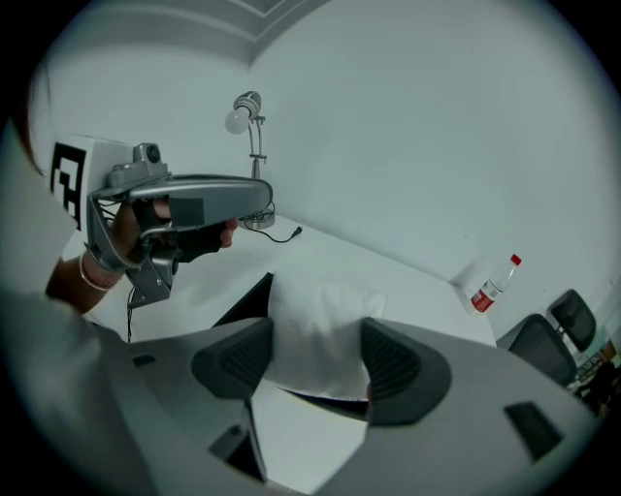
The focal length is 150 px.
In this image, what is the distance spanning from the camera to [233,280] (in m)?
0.318

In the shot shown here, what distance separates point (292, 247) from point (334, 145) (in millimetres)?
363

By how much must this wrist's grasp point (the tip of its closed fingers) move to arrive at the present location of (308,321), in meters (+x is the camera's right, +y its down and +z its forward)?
(0.003, -0.001, -0.011)

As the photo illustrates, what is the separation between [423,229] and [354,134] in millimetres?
369

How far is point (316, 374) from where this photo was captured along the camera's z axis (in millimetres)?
85

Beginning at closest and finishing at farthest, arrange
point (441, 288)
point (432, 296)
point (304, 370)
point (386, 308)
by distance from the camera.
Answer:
1. point (304, 370)
2. point (386, 308)
3. point (432, 296)
4. point (441, 288)

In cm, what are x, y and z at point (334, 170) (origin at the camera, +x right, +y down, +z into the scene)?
(6.9, -25.8, 46.4)

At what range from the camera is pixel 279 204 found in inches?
25.18

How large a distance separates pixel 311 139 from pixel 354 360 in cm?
58.4

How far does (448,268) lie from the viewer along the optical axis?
40.2 cm

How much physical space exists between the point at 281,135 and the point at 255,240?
42.6 cm

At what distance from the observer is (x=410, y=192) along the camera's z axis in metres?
0.378

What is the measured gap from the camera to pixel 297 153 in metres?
0.495

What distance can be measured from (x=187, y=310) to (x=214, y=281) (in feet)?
0.297

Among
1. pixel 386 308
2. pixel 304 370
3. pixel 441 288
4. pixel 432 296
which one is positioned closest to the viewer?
pixel 304 370

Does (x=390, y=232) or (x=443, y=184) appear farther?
(x=390, y=232)

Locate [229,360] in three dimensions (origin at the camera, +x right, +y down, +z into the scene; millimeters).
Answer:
(-37, 50, 49)

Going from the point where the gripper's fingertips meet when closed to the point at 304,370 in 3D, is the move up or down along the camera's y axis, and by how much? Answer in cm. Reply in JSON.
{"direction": "down", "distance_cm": 3.6}

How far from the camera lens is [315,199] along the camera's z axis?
0.545 metres

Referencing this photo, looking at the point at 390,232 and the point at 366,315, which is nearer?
the point at 366,315

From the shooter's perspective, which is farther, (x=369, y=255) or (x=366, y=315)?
(x=369, y=255)

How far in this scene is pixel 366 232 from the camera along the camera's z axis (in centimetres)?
50.6

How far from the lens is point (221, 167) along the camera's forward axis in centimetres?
57.0

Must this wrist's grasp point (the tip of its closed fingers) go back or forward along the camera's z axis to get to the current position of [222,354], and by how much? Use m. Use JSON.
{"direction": "back", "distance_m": 0.061}

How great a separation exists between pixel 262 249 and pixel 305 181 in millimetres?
304

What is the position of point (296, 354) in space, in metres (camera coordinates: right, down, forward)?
(-0.012, 0.077, 0.090)

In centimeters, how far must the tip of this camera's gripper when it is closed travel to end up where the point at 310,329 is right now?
1.4
